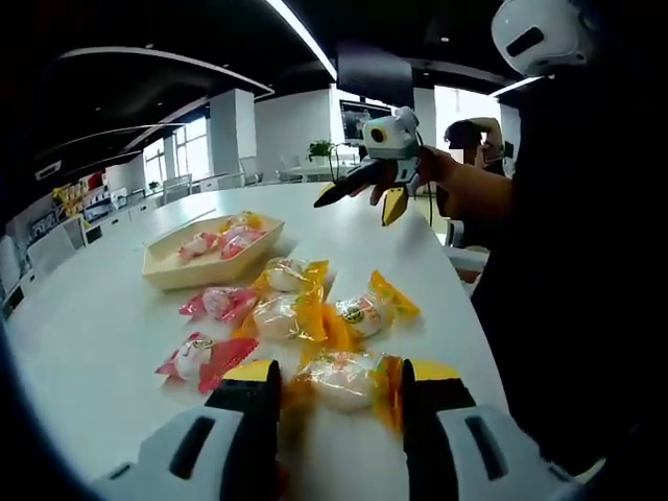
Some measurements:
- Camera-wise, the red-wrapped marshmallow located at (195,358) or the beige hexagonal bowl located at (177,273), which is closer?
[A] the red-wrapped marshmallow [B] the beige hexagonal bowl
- [A]
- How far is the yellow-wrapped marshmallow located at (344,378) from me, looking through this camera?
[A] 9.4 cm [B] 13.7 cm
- [A]
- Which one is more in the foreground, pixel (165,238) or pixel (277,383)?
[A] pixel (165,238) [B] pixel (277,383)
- [B]
